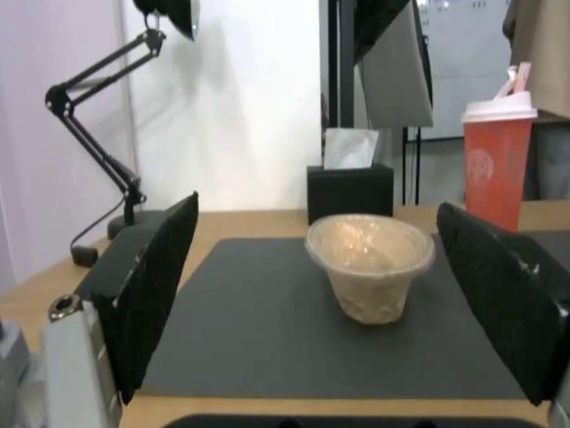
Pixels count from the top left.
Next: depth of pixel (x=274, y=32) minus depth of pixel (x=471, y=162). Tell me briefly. By about 398 millimetres.
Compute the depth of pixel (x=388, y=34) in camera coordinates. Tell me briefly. Maybe 1693 millimetres.
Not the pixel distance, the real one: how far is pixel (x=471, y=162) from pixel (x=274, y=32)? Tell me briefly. Roughly 581 millimetres in a straight line.
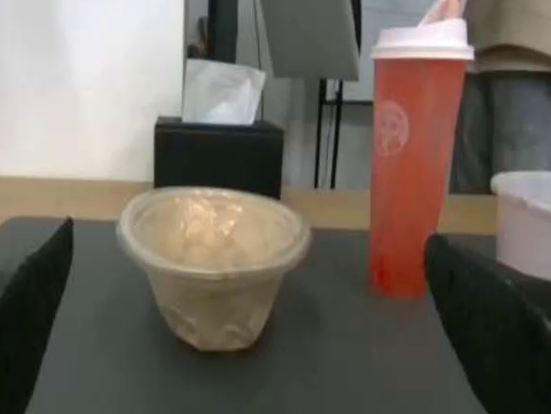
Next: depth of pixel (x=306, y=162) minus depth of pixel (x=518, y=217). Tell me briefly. By about 2636 millimetres.
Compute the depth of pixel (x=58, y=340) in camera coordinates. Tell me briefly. Maybe 333 millimetres.
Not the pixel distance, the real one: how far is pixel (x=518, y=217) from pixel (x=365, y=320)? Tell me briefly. Roughly 140 millimetres in a straight line.
